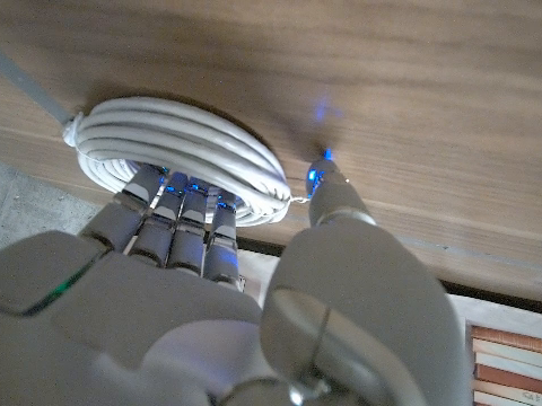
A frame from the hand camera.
<question>How far does the camera sit from the spot at pixel [11, 236] in m? Format: JSON</question>
<answer>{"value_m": 0.335}</answer>
<question>For this image, determine the depth of the coil at [176, 143]. Use m. Format: JSON</question>
<answer>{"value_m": 0.109}</answer>
<question>the depth at the spot at pixel [229, 49] in m? Format: JSON</question>
<answer>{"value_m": 0.088}</answer>
<question>Estimate the true distance between the spot at pixel [514, 125] and the coil at [176, 143]. Use m. Format: JSON</question>
<answer>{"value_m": 0.130}</answer>
<question>What distance is the spot at pixel [514, 125] from the camera at in m? Format: JSON</question>
<answer>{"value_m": 0.108}</answer>
<question>I need to know which of the spot at pixel [435, 221] and the spot at pixel [452, 183] is farther from the camera. Format: JSON</question>
<answer>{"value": "spot at pixel [435, 221]"}</answer>
